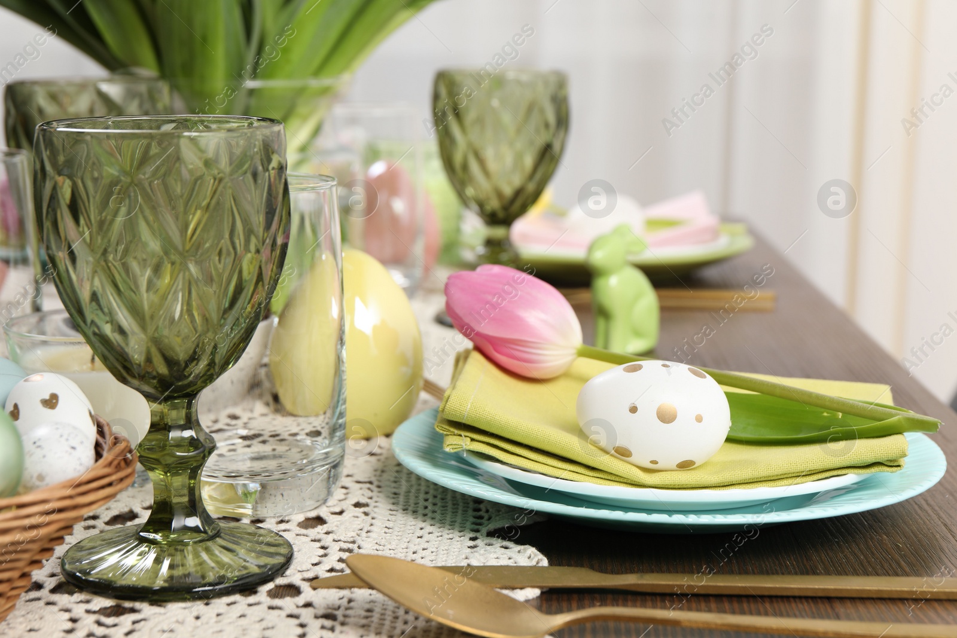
Compute the norm of the vector from the folded napkin at (569, 454) to the green glass goblet at (168, 315). Measure in centimeters.
16.3
will need to grip the yellow ceramic egg at (365, 346), how wide is it
Measure in centimeters.
7.1
How long is the green glass goblet at (168, 315) physically? Measure in centimeters.
17.0
Measure longest side of the folded napkin at (569, 454). Measure in centimeters.
18.4
Of the pink napkin in background at (625, 211) and the folded napkin at (569, 454), which lies nearer to the camera?
folded napkin
Estimate the real-world distance between the yellow ceramic egg at (365, 346) and the pink napkin in background at (625, 211). Measure in centimeters.
38.4
